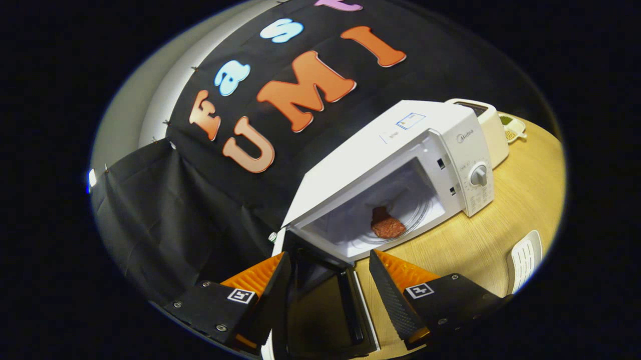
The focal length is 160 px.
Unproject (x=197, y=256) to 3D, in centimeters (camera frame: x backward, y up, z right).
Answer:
(-56.5, -41.0, -65.0)

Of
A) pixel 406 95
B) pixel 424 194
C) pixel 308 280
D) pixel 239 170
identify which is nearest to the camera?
pixel 308 280

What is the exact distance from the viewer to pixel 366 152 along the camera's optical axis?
28.6cm

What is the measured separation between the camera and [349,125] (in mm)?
633

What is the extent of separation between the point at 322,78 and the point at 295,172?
0.528 m

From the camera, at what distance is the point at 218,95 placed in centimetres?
59.5

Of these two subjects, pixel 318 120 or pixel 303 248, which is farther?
pixel 318 120

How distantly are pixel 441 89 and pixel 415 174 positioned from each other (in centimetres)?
50.7

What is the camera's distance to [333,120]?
24.77 inches

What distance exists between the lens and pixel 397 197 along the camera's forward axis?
408 mm

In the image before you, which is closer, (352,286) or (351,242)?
(352,286)

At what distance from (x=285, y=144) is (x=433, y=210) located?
0.667m

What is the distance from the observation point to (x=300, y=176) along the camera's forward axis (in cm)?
82.4

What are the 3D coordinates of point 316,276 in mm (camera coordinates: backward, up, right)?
(-257, -188, -16)

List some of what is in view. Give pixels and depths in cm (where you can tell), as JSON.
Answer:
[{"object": "microwave", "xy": [400, 165], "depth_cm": 21.7}, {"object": "door", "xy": [326, 299], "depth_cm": 22.2}, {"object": "glass turntable", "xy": [400, 220]}, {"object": "white appliance", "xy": [488, 128]}]

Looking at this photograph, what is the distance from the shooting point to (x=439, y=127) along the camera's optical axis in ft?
0.530

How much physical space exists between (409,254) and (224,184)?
1.025m

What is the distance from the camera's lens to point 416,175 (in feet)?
1.296
